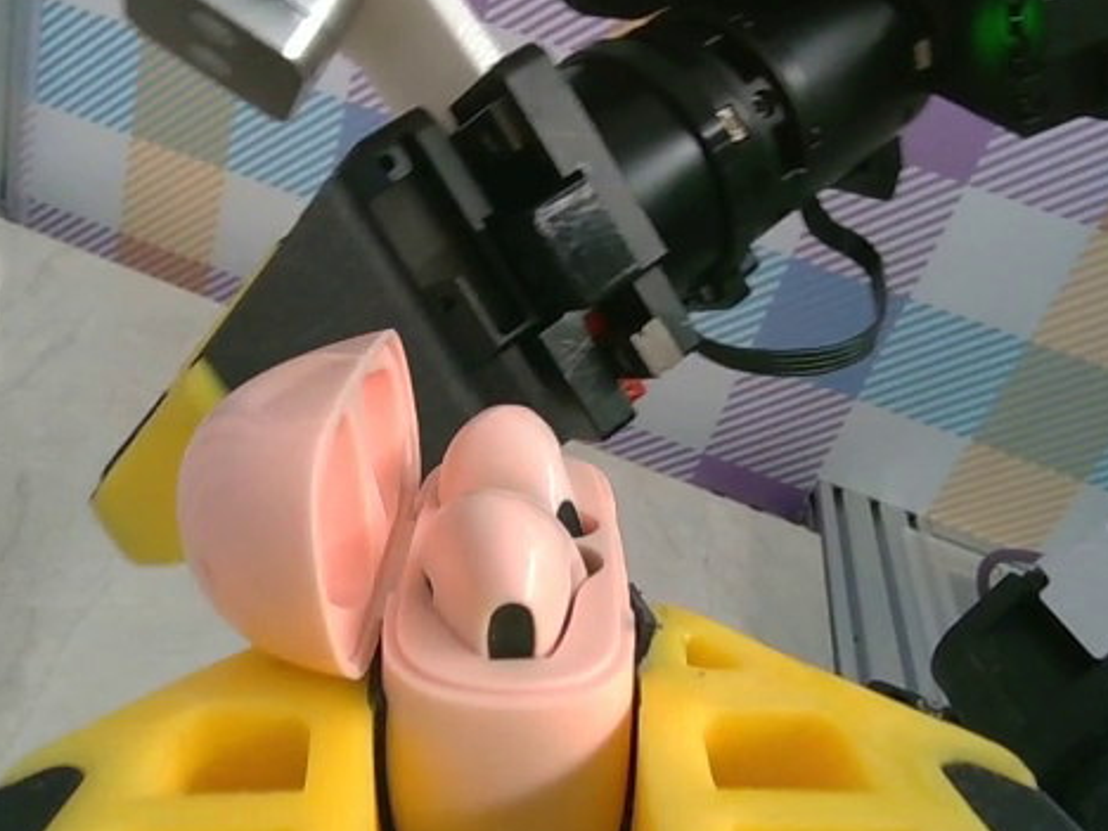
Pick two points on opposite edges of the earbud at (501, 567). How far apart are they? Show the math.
Physical size ≈ 1.2 cm
Edge pixels: (501, 491), (501, 656)
Apparent size = 656 − 491 = 165 px
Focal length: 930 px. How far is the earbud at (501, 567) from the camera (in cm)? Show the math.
Depth = focal length × physical size ÷ apparent size = 930 × 1.2 ÷ 165 = 6.8 cm
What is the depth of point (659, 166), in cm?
18.2
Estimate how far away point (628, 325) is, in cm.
16.4
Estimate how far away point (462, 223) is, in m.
0.164
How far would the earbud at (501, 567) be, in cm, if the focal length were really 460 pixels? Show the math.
Depth = focal length × physical size ÷ apparent size = 460 × 1.2 ÷ 165 = 3.3 cm
